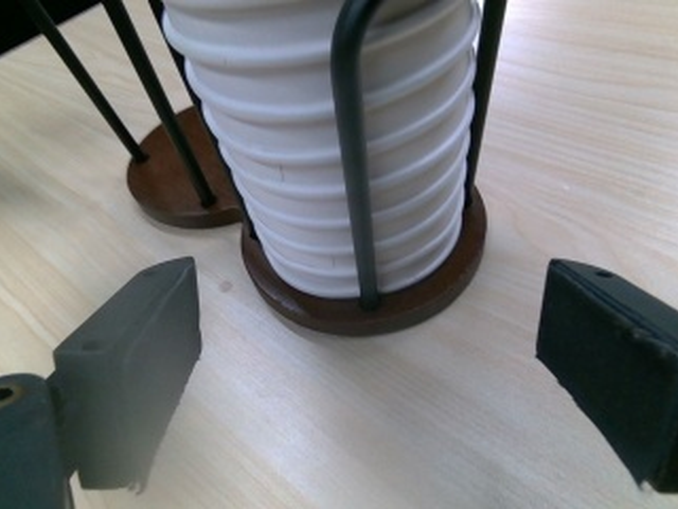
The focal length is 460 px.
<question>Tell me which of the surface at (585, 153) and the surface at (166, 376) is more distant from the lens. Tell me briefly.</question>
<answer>Farther: the surface at (585, 153)</answer>
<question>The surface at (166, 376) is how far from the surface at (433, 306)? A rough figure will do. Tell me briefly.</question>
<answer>About 115 millimetres, straight-line.</answer>
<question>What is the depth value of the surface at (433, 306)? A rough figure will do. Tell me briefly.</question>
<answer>Depth: 175 millimetres.</answer>
